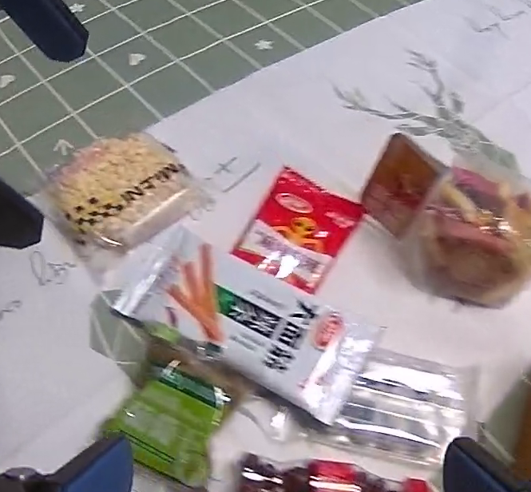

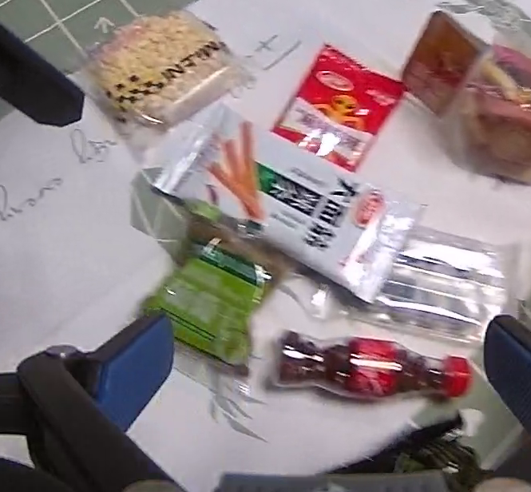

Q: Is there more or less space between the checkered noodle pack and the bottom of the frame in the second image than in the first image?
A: more
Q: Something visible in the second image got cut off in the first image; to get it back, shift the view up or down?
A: down
